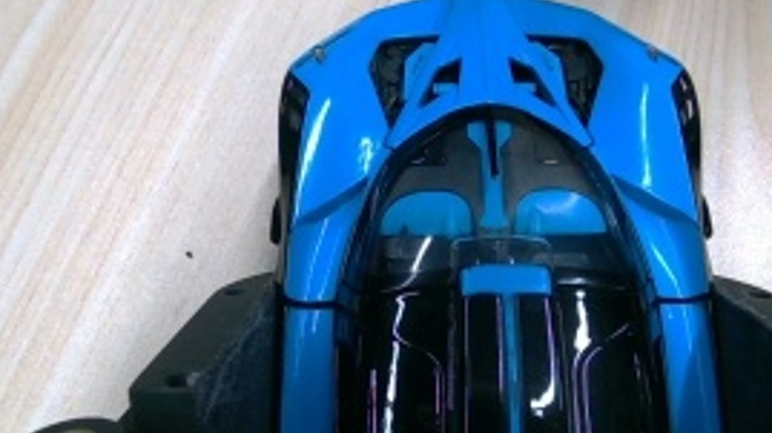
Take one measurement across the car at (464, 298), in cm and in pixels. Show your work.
Physical size ~ 5.6 cm
Endpoints: (279, 298), (707, 298)
Size in the image = 707 - 279 = 428 px
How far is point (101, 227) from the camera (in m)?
0.121
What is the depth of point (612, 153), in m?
0.087
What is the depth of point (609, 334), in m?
0.077
